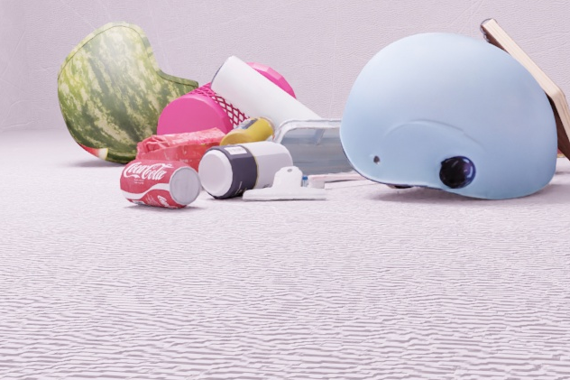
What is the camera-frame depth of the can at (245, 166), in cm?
104.2
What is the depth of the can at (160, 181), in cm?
94.9
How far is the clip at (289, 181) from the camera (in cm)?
99.3
